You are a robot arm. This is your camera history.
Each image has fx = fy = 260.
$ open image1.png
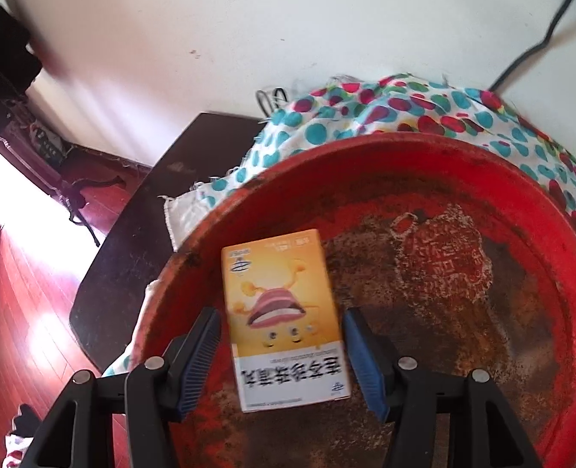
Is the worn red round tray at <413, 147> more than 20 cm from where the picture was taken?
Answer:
No.
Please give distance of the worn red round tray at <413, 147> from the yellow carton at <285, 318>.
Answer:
13 cm.
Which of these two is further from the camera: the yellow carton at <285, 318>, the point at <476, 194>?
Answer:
The point at <476, 194>.
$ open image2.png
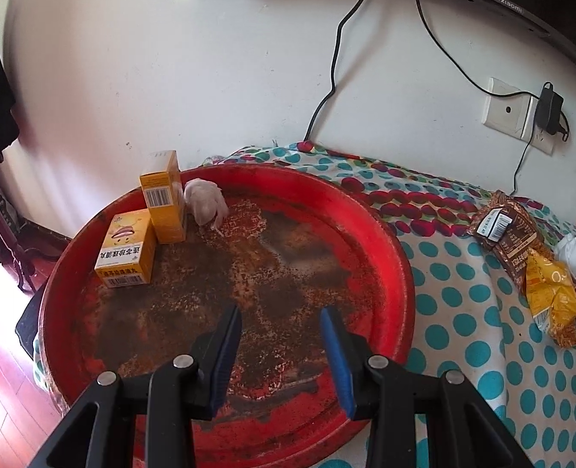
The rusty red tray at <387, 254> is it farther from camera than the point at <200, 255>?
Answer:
No.
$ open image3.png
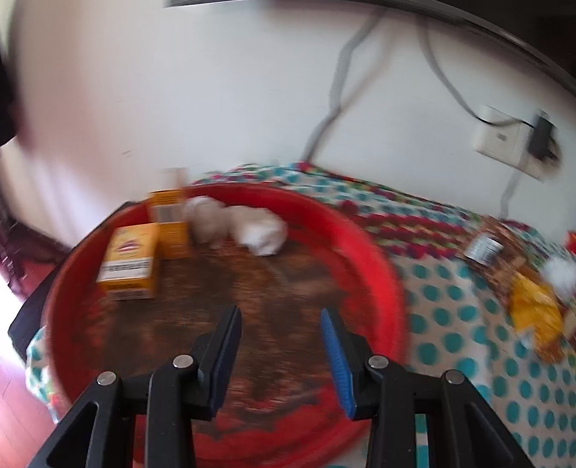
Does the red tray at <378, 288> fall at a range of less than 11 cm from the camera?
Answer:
No.
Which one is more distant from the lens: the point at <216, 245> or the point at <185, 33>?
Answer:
The point at <185, 33>.
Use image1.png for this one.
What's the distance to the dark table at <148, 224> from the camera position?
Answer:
38 cm.
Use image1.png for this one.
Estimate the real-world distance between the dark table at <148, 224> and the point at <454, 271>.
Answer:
41 cm.
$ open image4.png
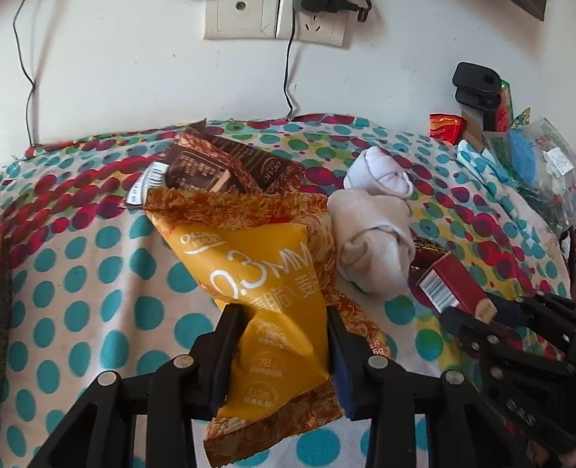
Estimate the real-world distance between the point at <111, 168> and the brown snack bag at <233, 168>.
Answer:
18 cm.
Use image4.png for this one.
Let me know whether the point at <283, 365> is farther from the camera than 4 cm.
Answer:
Yes.
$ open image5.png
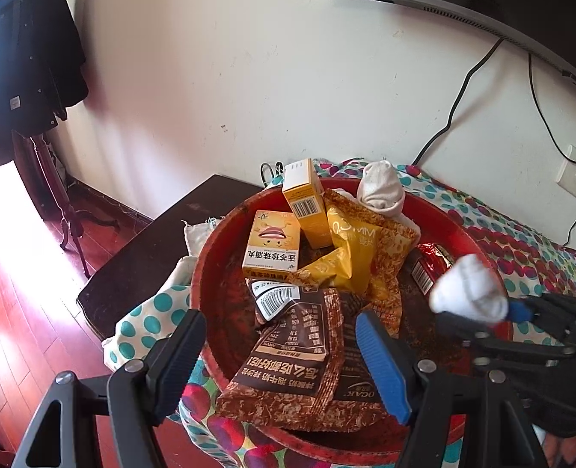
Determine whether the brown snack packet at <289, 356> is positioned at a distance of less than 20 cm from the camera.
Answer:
Yes.
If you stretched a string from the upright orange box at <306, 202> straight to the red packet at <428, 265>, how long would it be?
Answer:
15 cm.
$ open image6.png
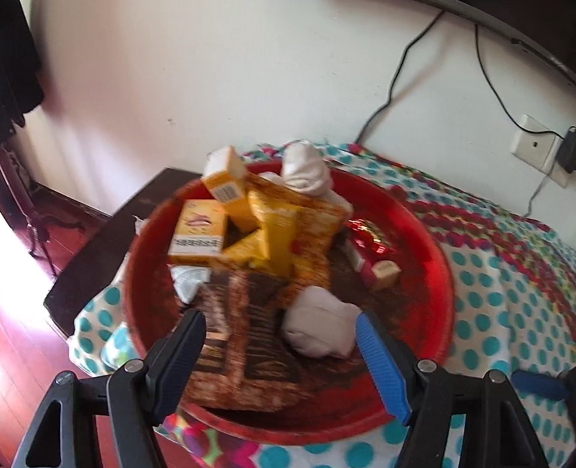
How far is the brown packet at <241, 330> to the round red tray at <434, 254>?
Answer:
23 cm.
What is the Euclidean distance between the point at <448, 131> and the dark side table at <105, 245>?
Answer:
71 cm.
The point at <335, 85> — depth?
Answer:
41 cm.
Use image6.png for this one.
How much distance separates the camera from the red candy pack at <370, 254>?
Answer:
26 cm.
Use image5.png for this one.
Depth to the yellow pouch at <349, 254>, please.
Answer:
22 cm.
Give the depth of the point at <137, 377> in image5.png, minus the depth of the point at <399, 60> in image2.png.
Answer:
-25 cm.
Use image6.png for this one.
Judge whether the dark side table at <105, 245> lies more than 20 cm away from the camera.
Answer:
Yes.
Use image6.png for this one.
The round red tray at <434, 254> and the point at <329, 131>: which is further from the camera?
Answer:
The point at <329, 131>.
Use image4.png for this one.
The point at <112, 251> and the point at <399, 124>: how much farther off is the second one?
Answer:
21 cm.
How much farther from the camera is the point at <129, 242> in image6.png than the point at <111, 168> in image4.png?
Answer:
23 cm.
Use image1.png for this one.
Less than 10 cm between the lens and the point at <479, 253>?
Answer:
No.
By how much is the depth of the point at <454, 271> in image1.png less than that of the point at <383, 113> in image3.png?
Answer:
23 cm.
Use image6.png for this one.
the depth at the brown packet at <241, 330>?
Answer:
15 cm.
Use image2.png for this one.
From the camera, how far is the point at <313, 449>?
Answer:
10 cm.
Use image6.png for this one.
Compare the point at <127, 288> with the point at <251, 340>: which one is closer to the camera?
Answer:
The point at <251, 340>.
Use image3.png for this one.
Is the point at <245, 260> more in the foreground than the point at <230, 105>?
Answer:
Yes.
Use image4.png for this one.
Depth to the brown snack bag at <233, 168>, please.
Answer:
17 cm.
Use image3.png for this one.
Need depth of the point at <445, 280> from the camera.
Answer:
28 cm.
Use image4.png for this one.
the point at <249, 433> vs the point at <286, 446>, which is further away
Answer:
The point at <286, 446>.
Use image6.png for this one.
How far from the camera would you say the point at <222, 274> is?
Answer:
18 cm.
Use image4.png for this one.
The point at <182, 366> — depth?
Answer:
7 cm.
